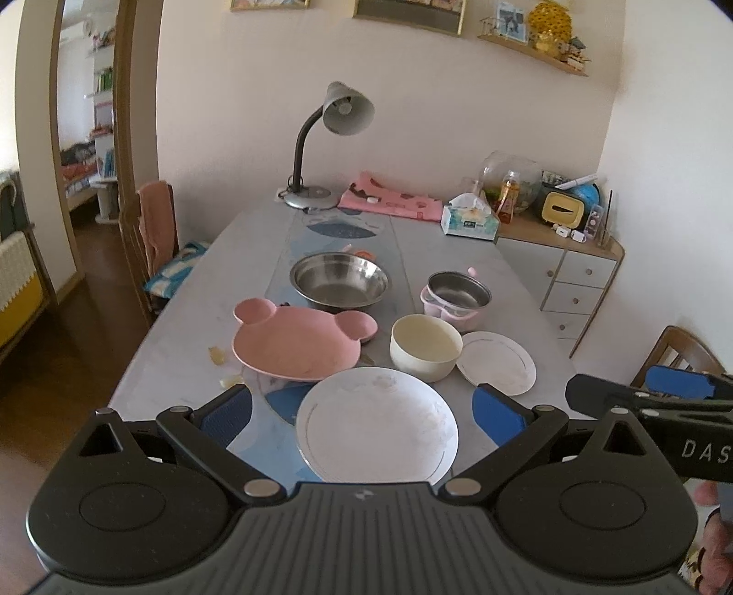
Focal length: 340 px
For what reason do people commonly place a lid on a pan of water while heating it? A lid helps retain heat, so the water boils sooner.
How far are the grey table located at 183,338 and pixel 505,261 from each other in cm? about 83.6 centimetres
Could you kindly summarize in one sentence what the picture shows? The picture shows a black gripper in front of a table set with plates, bowls and other containers in a household room.
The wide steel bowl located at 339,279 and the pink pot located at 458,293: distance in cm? about 24.0 centimetres
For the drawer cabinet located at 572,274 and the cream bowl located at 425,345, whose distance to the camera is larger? the drawer cabinet
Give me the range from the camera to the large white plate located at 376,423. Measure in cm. about 43.9 centimetres
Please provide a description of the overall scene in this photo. The photo shows a room with pale walls and a table on which several dishes and containers have been placed. A lamp stands at the far end of the table, and a cabinet with drawers stands to the right with assorted items on top. Part of a black gripper with blue pads is visible in the foreground, and a doorway on the left leads to another room.
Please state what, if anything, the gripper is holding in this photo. The gripper does not appear to be holding anything.
